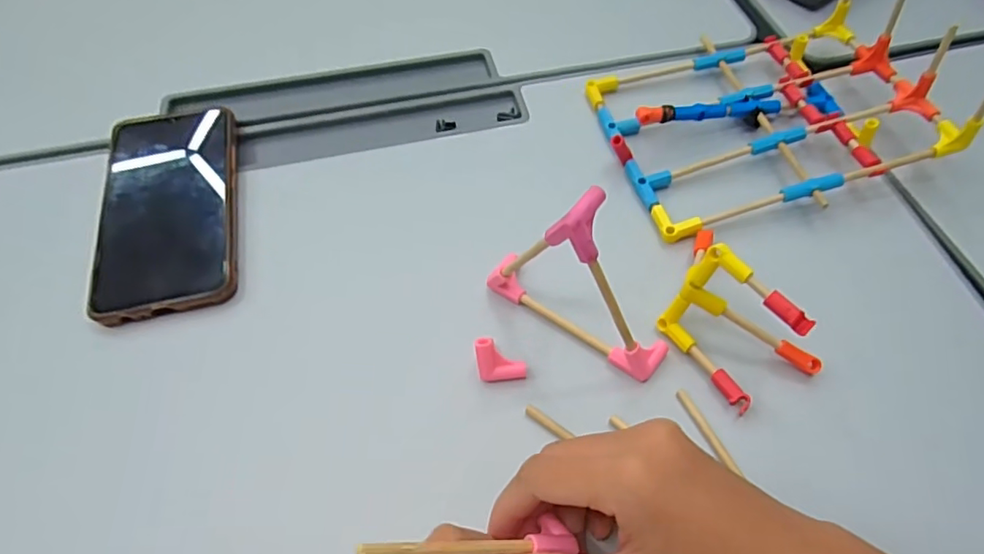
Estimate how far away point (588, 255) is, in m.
0.275
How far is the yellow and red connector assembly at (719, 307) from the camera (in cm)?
29.7
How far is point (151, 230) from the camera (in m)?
0.346
